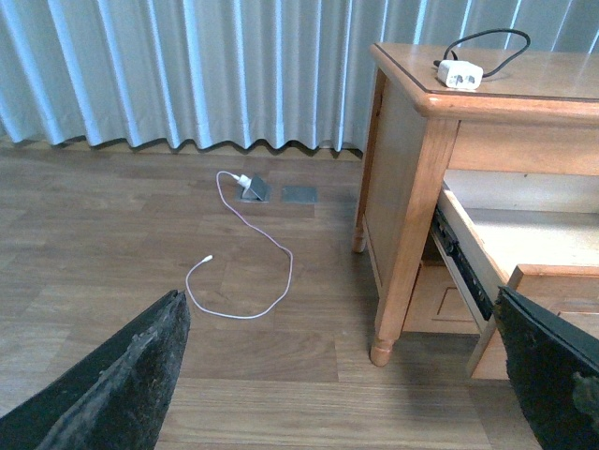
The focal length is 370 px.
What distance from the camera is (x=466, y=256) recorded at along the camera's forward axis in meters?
0.426

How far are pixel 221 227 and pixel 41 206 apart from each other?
0.607 m

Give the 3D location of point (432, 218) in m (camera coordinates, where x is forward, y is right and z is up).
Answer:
(0.517, 0.186, 0.016)

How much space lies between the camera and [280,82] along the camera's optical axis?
56.33 inches

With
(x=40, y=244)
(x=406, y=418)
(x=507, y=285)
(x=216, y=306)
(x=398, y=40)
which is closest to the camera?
(x=507, y=285)

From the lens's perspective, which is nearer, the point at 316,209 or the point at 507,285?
the point at 507,285

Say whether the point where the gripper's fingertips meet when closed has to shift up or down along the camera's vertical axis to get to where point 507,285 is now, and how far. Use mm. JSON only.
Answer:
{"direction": "down", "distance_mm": 27}

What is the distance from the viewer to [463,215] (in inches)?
17.74

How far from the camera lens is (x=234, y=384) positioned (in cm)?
68.2

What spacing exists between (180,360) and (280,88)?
1.469m

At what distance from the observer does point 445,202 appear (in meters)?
0.491

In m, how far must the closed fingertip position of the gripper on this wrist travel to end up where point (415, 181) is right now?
0.409

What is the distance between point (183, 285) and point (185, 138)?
0.872 meters

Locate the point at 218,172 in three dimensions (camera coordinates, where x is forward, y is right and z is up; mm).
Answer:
(1451, -313, 226)

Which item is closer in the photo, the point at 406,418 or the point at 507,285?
the point at 507,285

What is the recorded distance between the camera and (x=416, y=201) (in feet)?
1.621

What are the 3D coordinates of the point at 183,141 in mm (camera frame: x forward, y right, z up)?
(1589, -492, 380)

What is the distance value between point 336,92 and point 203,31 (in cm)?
53.9

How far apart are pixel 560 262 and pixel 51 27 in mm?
1649

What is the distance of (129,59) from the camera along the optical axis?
4.487 ft

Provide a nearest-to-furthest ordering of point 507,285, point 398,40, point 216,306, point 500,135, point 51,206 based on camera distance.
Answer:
point 507,285 → point 500,135 → point 216,306 → point 51,206 → point 398,40

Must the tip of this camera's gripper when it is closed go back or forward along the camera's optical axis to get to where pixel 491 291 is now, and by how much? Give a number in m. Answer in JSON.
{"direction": "forward", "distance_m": 0.266}

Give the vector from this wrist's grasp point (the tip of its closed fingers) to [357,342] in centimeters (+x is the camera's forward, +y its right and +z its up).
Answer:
(66.6, 11.0, -21.0)

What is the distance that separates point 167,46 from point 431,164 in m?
1.233

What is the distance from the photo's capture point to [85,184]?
4.392 ft

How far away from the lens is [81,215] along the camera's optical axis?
1166 millimetres
